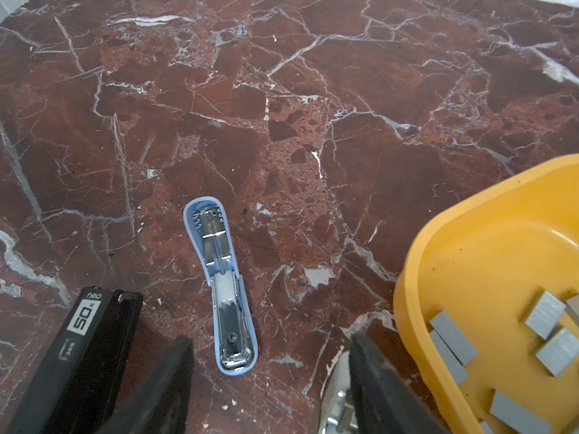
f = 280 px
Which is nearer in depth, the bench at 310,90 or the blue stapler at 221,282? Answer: the blue stapler
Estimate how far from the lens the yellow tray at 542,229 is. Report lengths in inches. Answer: 7.8 in
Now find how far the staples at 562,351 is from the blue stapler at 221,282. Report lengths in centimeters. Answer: 21.2 cm
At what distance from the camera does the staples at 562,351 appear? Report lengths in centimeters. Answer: 16.4 cm
